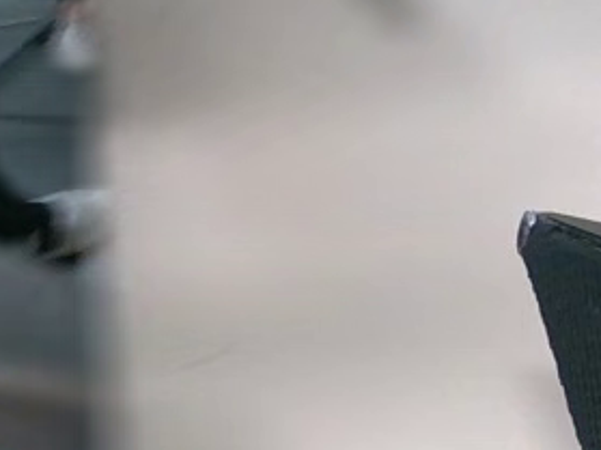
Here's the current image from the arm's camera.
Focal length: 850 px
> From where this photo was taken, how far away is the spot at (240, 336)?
153 millimetres
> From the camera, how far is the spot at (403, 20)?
213 millimetres
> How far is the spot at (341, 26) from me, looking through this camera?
213 millimetres
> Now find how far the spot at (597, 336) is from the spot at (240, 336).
73 millimetres
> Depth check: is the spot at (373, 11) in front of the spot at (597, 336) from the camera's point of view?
Nope
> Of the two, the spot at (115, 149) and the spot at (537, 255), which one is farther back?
The spot at (115, 149)
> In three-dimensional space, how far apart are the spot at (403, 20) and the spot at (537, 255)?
123 millimetres
